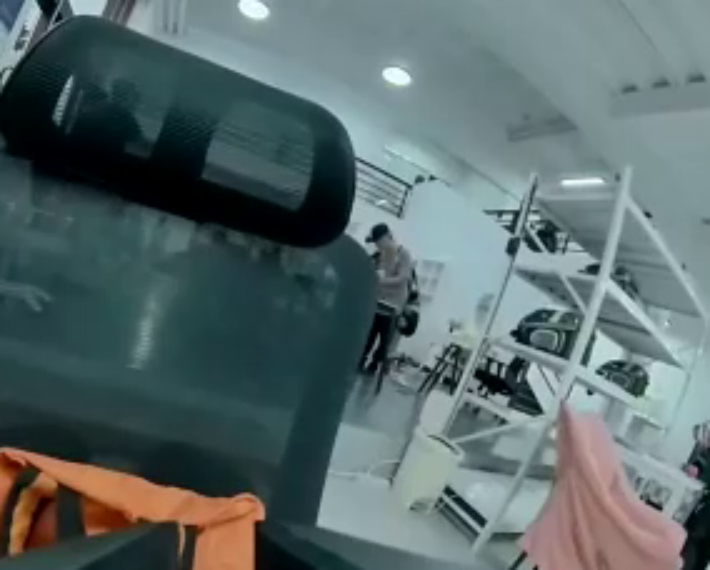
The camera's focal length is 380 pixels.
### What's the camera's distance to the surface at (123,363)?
28.5 centimeters.

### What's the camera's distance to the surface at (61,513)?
15.7 centimeters.

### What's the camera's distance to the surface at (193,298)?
34.1 centimeters.

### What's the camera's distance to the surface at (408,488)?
190.6 centimeters.

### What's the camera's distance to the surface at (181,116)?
32.1 centimeters.

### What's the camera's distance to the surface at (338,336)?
43.5 centimeters.

